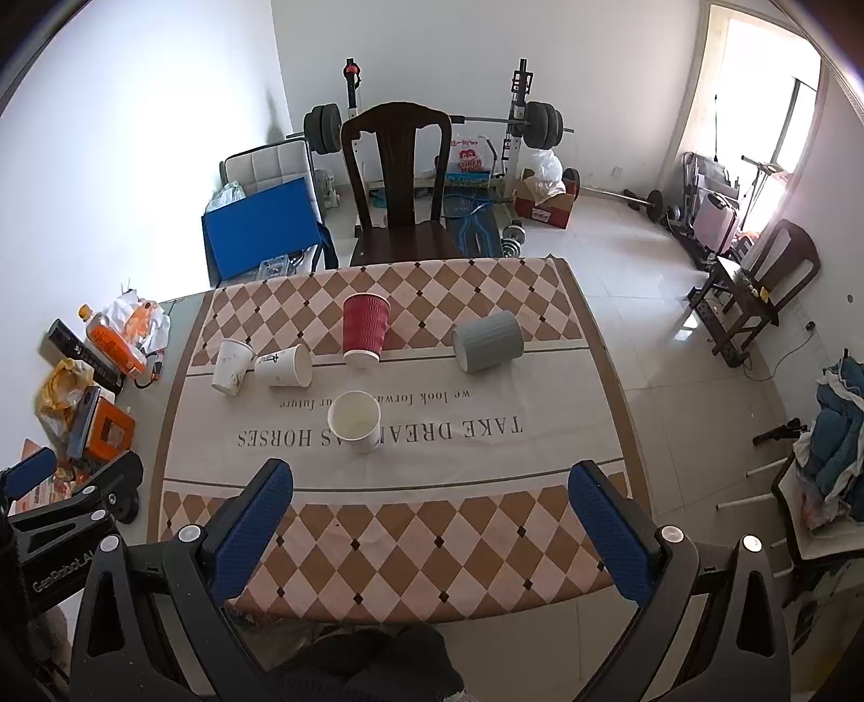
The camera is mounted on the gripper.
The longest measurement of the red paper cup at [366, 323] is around 13.0 cm.
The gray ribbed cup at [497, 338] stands 8.4 cm high.
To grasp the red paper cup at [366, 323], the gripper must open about 7.6 cm.
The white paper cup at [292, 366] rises 7.1 cm from the tabletop.
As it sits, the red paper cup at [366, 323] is 8.5 cm tall.
